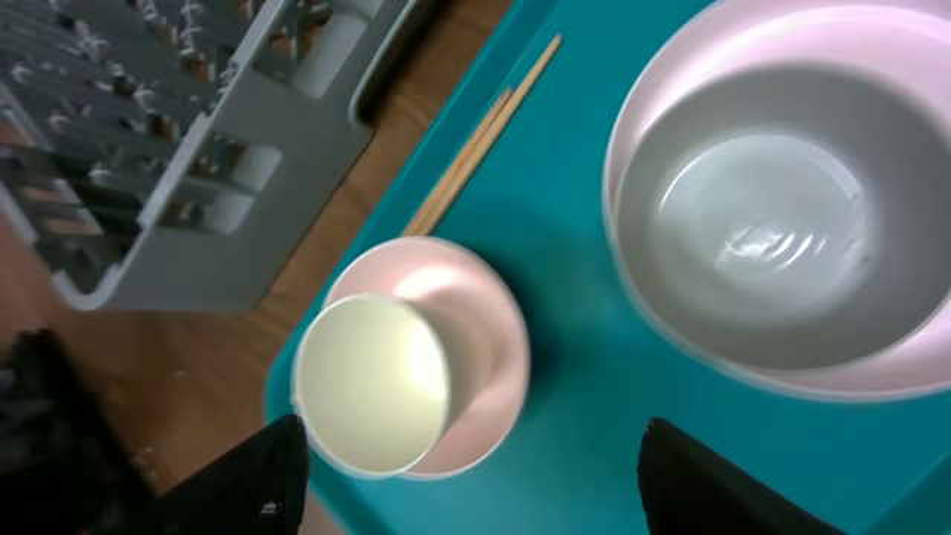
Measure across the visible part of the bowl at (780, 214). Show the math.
True size ≈ 12.0 cm
Opposite edges: (780, 66), (780, 369)
Size in pixels = 369 − 66 = 303 px
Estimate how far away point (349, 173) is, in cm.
32.0
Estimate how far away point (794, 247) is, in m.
0.218
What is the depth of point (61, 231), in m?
0.298
